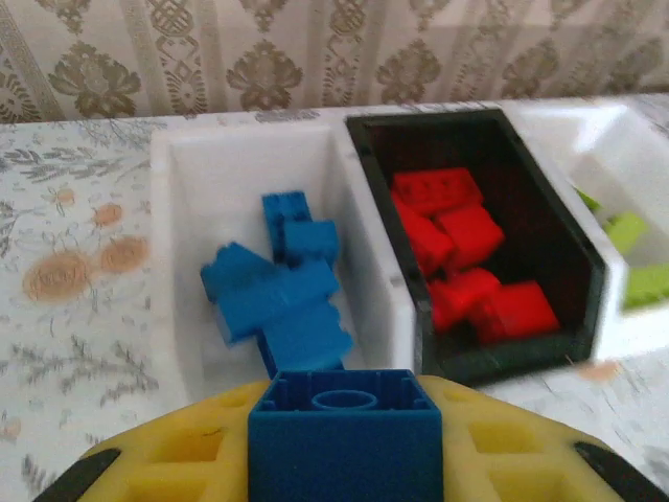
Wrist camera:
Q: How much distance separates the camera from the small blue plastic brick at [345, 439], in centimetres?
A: 6.6 cm, roughly.
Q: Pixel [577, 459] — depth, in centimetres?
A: Estimated at 5.8 cm.
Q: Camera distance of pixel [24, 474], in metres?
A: Its depth is about 0.209 m.
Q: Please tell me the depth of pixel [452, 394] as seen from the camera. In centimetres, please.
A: Maybe 8.1 cm.
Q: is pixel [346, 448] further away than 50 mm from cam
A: Yes.
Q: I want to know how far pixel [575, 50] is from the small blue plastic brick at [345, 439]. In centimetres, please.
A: Around 49.9 cm, point to point.
